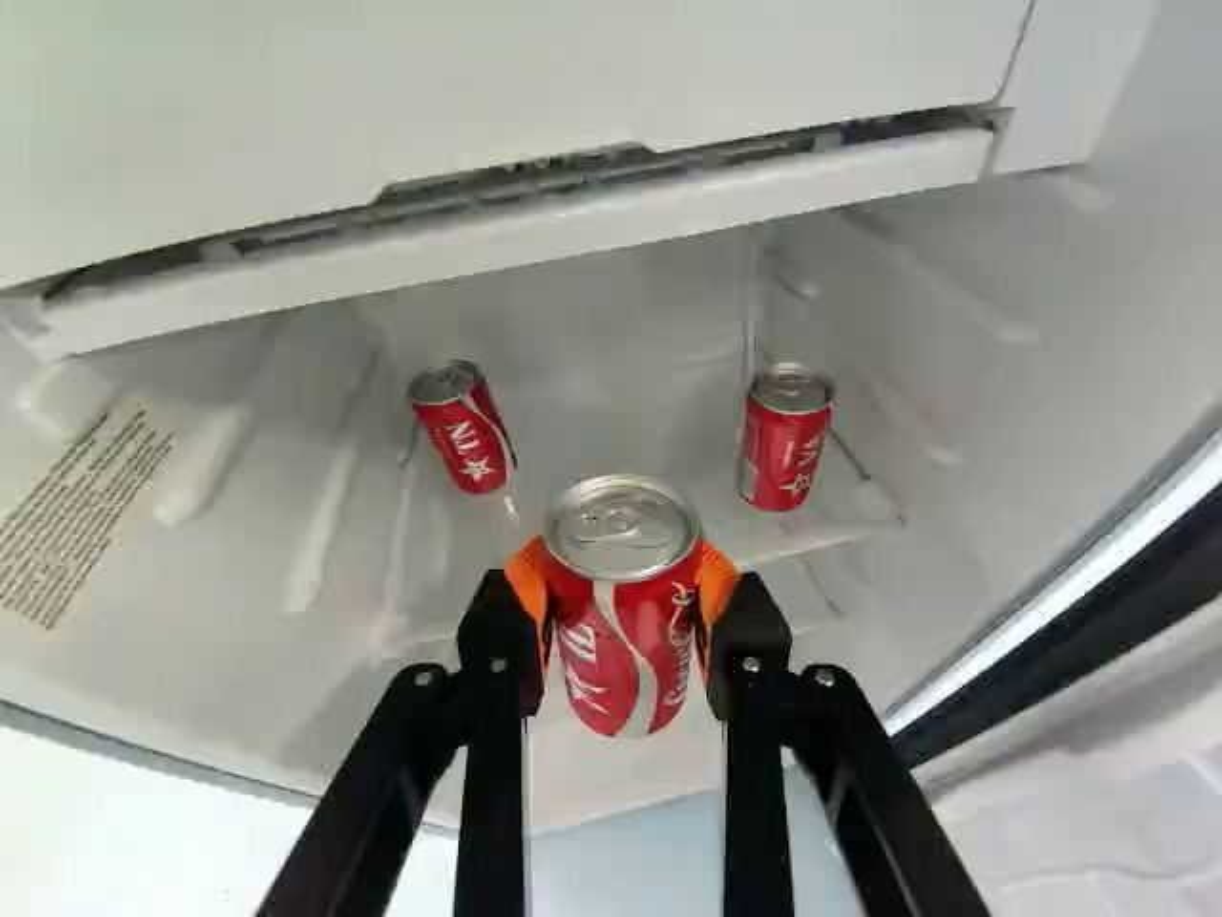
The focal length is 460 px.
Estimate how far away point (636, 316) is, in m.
0.473
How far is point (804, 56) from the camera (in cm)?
13.2
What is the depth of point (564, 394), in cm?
50.9
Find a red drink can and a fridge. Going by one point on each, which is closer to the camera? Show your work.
Red drink can: at (621, 535), depth ≈ 15.6 cm
Fridge: at (944, 205), depth ≈ 24.0 cm
Depths: 15.6 < 24.0
Closer to the camera: red drink can
